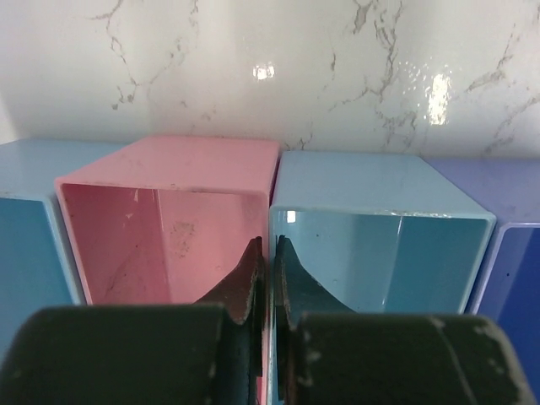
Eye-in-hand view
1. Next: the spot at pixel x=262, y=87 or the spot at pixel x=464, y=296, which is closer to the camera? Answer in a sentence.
Between the spot at pixel x=464, y=296 and the spot at pixel x=262, y=87, the nearer to the camera turns out to be the spot at pixel x=464, y=296.
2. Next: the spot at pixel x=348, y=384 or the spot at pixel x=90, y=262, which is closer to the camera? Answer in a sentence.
Between the spot at pixel x=90, y=262 and the spot at pixel x=348, y=384, the nearer to the camera turns out to be the spot at pixel x=348, y=384.
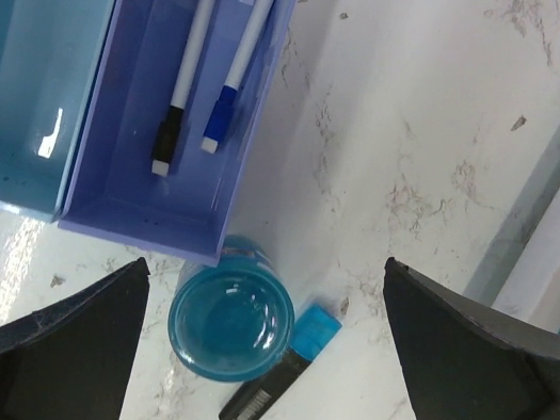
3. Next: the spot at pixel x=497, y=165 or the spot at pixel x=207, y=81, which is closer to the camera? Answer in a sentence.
Between the spot at pixel x=207, y=81 and the spot at pixel x=497, y=165, the nearer to the camera turns out to be the spot at pixel x=207, y=81.
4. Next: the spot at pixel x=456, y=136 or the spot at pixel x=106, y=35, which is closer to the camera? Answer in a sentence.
Between the spot at pixel x=106, y=35 and the spot at pixel x=456, y=136, the nearer to the camera turns out to be the spot at pixel x=106, y=35.
